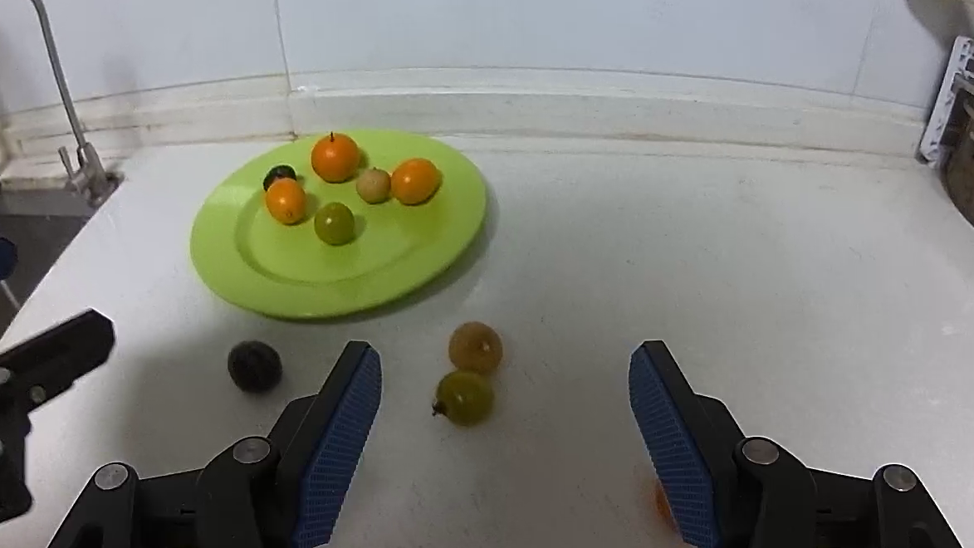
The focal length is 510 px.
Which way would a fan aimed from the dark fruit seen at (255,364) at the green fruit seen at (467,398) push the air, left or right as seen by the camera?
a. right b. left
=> a
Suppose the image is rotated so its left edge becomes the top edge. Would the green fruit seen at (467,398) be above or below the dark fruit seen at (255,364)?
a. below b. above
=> a
